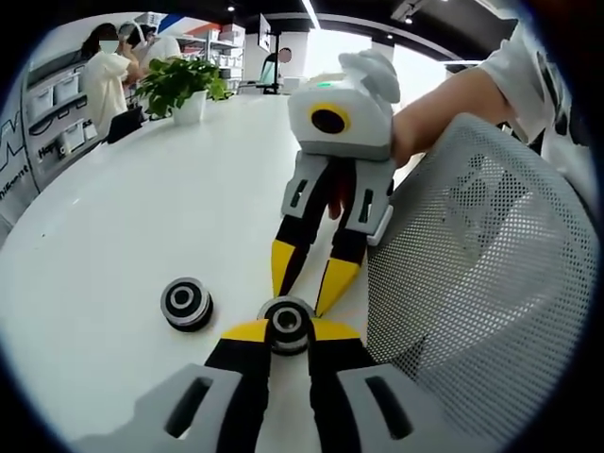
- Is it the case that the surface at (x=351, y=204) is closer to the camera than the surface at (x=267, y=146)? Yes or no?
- yes
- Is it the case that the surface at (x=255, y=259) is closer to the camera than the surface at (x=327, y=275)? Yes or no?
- no
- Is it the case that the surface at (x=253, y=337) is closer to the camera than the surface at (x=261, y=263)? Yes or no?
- yes
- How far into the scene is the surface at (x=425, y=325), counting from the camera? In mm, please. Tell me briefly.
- In camera coordinates, the surface at (x=425, y=325) has a depth of 122 mm.
